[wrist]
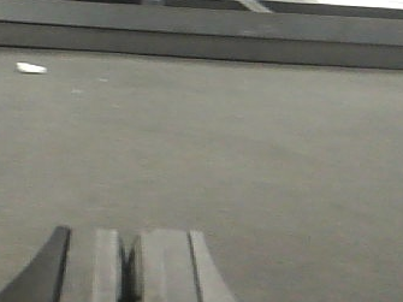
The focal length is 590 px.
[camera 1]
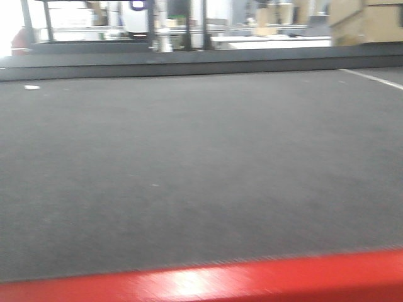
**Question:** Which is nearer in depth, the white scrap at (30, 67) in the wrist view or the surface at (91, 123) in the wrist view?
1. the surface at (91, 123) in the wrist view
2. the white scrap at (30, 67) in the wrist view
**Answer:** 1. the surface at (91, 123) in the wrist view

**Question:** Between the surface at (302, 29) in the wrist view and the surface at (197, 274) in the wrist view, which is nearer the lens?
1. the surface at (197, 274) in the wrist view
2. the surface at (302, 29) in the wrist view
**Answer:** 1. the surface at (197, 274) in the wrist view

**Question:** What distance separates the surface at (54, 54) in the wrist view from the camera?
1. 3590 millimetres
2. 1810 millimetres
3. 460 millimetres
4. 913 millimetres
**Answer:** 4. 913 millimetres

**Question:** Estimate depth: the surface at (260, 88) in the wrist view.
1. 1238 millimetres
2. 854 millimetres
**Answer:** 2. 854 millimetres

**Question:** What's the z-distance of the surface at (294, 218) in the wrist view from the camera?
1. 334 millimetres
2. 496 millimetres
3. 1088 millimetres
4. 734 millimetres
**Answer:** 2. 496 millimetres

